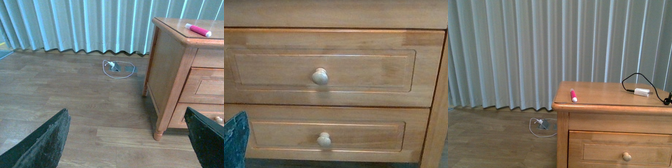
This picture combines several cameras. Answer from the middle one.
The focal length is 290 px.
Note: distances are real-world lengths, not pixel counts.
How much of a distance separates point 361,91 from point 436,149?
204 mm

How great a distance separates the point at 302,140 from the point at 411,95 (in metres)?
0.23

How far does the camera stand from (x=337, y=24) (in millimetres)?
419

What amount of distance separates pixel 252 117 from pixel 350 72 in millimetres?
208

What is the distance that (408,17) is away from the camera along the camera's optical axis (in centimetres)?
40.4

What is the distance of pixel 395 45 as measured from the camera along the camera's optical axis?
43.3cm

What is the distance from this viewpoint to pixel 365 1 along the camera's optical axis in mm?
394

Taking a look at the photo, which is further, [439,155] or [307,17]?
[439,155]

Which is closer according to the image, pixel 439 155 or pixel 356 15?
pixel 356 15

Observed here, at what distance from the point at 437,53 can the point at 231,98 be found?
0.35 m

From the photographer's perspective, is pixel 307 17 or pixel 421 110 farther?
pixel 421 110

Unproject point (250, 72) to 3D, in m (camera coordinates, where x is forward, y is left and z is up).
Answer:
(0.479, 0.141, 0.020)

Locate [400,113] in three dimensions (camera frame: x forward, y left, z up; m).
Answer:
(0.519, -0.113, -0.052)

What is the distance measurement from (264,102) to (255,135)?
0.296 ft

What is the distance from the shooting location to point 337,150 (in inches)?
23.20

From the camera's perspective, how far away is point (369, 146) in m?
0.58

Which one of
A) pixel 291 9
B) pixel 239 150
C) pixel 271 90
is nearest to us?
pixel 239 150

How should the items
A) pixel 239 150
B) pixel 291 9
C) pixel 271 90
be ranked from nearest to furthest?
1. pixel 239 150
2. pixel 291 9
3. pixel 271 90

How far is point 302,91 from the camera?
49.8 centimetres

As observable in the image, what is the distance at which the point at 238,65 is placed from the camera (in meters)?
0.47

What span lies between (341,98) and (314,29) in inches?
5.27

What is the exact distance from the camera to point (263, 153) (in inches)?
23.92

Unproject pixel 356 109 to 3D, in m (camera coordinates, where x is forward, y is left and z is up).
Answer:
(0.518, -0.035, -0.044)
